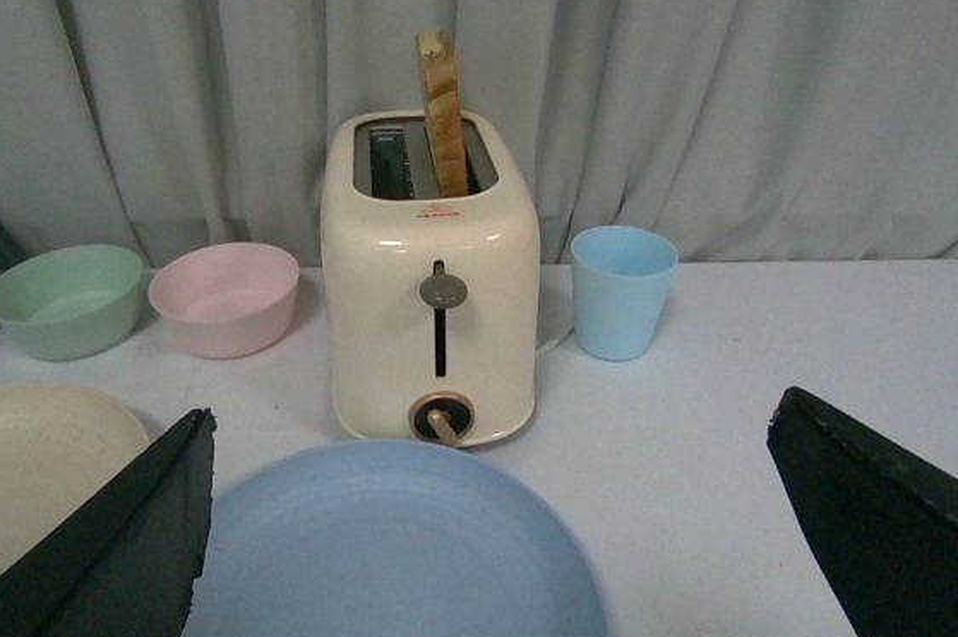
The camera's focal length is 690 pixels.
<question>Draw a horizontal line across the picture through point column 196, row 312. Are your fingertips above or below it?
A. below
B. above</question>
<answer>A.</answer>
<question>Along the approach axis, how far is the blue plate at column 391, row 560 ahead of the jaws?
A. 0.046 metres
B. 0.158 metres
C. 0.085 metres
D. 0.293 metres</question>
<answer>B.</answer>
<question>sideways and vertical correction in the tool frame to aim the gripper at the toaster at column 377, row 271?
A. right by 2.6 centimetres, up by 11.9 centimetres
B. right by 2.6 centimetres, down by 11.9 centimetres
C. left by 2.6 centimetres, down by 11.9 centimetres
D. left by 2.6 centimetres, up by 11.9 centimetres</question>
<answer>C.</answer>
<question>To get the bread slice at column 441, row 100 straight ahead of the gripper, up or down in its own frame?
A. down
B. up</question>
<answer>A.</answer>
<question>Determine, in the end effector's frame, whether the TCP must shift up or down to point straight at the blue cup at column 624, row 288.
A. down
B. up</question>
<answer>A.</answer>
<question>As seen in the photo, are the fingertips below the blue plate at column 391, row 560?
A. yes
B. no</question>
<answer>B.</answer>
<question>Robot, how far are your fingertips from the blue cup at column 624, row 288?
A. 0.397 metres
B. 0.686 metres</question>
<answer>A.</answer>
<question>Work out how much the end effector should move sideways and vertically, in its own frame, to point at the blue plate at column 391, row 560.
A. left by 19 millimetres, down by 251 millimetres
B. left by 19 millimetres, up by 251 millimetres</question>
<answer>A.</answer>
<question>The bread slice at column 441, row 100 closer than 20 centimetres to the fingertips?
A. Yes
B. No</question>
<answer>B.</answer>
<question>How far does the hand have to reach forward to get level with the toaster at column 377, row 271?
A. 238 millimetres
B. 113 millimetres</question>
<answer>A.</answer>
